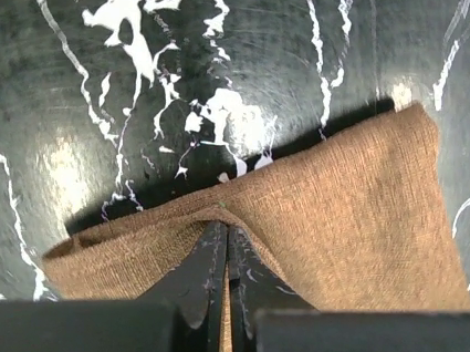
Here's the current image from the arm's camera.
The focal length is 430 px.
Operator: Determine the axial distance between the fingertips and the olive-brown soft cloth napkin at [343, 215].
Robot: 1.8cm
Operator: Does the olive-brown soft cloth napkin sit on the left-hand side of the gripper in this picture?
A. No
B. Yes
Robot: A
